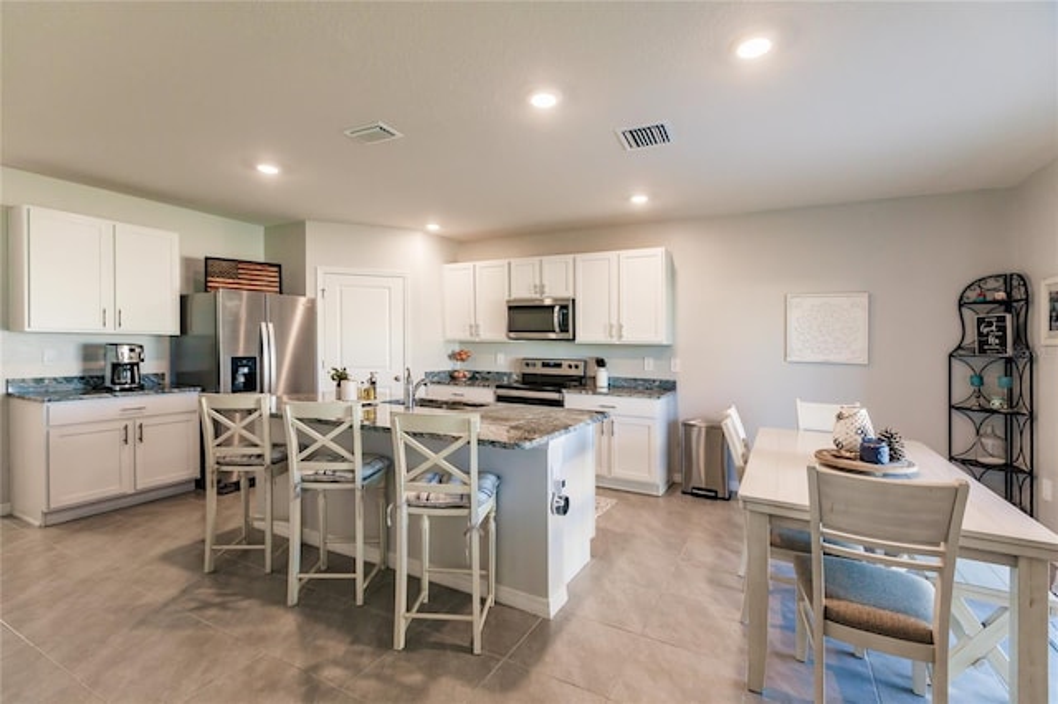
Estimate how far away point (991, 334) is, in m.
3.676
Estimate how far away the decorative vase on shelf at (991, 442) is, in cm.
373.2
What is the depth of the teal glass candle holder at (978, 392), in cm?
383.6
